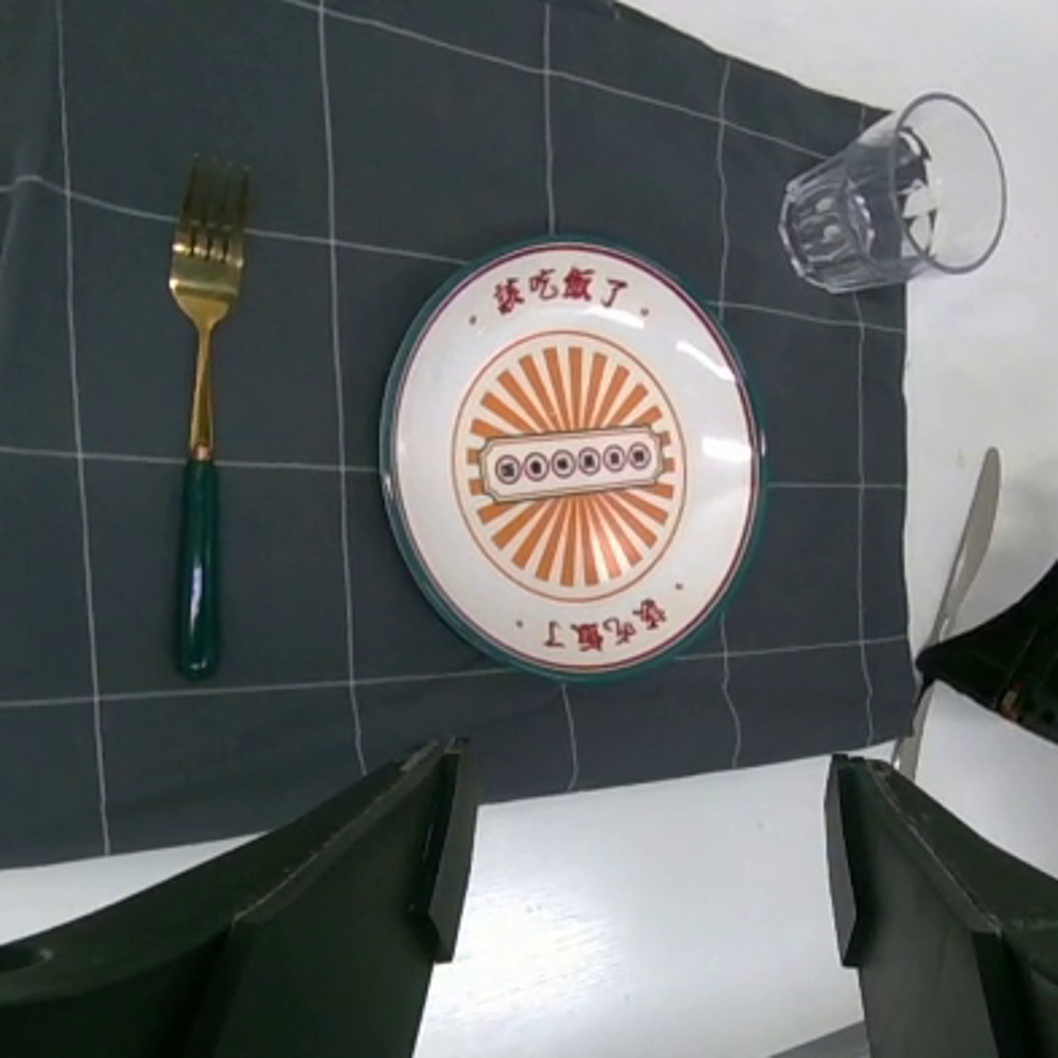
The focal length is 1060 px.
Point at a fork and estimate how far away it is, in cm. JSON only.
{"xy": [216, 195], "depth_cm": 39.3}
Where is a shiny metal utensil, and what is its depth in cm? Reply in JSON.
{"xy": [983, 512], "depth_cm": 67.1}
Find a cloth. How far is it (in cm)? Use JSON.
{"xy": [413, 135], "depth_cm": 43.7}
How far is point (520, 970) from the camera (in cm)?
50.3
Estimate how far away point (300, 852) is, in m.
0.103
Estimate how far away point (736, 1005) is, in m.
0.583
